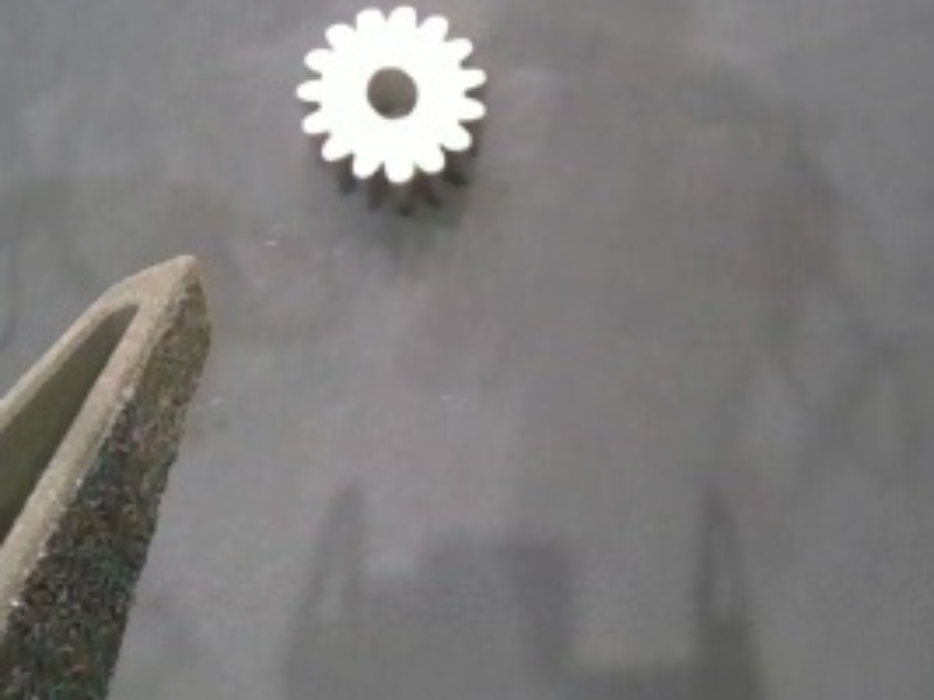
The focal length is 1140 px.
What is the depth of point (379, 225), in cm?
34.3
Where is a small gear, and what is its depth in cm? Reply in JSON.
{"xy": [390, 92], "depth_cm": 33.1}
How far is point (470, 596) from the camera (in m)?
0.328
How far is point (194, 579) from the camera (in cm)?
32.3
